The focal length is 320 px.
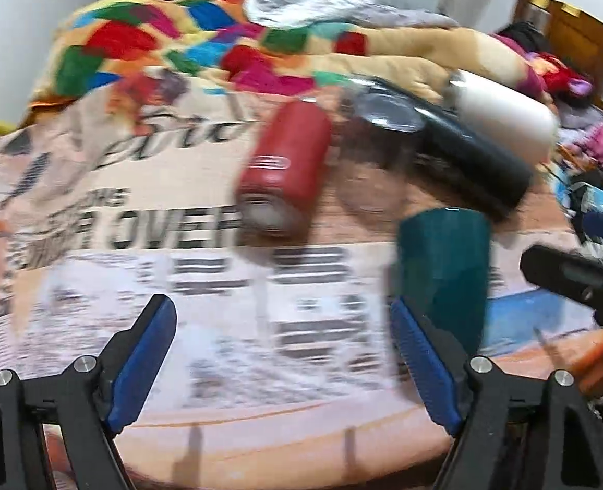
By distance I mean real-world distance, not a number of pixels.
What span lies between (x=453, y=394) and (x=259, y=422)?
0.471ft

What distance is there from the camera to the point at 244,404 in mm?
180

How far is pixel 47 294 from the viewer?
216 millimetres

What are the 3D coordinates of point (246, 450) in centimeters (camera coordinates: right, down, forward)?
(-3.1, 12.5, 16.4)

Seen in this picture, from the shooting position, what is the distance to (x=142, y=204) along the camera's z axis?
261mm

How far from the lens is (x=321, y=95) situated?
19.40 inches

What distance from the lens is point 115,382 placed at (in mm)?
65

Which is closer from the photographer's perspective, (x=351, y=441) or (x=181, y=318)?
(x=351, y=441)

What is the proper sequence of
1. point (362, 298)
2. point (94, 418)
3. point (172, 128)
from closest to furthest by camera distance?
point (94, 418)
point (362, 298)
point (172, 128)

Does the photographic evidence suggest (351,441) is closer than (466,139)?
Yes

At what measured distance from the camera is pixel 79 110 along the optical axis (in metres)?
0.47

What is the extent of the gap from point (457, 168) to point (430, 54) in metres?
0.52

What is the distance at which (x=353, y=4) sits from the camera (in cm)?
71.4

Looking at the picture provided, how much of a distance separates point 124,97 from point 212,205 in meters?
0.34

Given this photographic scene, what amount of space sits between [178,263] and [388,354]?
16.6cm

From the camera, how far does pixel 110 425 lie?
5.7cm

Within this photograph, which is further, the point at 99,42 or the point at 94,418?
the point at 99,42

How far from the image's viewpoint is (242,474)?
15.5 centimetres

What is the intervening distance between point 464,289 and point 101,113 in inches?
22.76

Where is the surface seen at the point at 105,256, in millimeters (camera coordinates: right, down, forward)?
(-160, 13, 229)

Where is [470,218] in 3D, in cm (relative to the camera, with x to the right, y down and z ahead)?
(10.1, -1.4, 17.4)

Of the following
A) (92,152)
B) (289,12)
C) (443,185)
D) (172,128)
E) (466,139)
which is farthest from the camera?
(289,12)

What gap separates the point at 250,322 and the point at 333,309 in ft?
0.19
